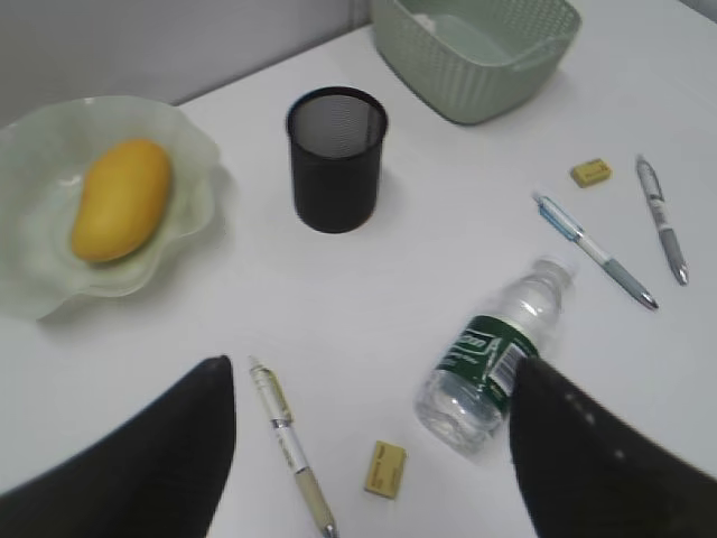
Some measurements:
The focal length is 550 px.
**Question:** Stitching this image onto the right end of a panorama, would the mango sit nearer the stitch line than the far edge?
**Answer:** Yes

**Question:** Would the mango be cut away before the middle if you cropped the photo bit by bit from its right side?
**Answer:** No

**Question:** If the photo is rotated 90 degrees clockwise, which ends up farther left: the mango or the eraser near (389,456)?
**Answer:** The eraser

